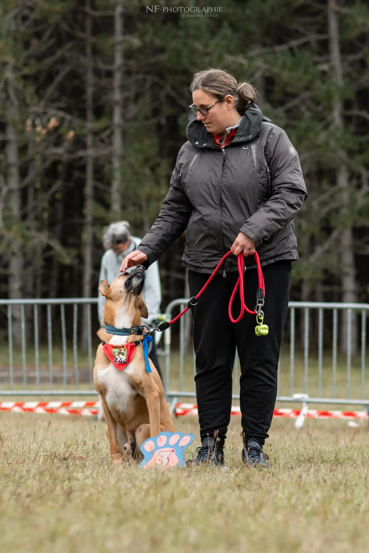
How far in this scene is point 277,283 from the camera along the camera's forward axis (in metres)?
7.62

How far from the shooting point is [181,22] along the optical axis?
91.3 ft

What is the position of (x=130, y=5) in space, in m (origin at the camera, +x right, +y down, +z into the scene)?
(-1.17, -5.85, 29.30)

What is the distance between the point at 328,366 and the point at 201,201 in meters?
17.7

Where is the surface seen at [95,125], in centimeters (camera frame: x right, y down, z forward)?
(-199, -339, 3048)

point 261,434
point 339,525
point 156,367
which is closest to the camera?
point 339,525

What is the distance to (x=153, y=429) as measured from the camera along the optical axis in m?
7.79

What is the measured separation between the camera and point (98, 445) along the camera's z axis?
8797 mm

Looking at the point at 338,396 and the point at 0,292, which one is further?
the point at 0,292

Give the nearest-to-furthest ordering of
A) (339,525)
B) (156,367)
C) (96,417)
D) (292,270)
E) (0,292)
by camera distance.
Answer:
1. (339,525)
2. (156,367)
3. (96,417)
4. (292,270)
5. (0,292)

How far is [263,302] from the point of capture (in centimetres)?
734

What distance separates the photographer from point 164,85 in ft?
105

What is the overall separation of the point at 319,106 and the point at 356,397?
11487mm

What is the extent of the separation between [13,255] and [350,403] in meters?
18.1

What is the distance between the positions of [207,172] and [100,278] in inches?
217

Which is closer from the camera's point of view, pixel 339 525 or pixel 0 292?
pixel 339 525

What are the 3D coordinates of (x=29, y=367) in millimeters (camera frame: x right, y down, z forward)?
(-2712, 1585, 23703)

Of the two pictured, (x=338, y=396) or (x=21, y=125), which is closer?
(x=338, y=396)

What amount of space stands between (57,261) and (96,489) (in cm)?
3448

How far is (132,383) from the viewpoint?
315 inches

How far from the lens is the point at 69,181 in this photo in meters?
38.9

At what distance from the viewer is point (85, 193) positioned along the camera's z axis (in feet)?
123

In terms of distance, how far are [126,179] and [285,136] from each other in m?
21.5
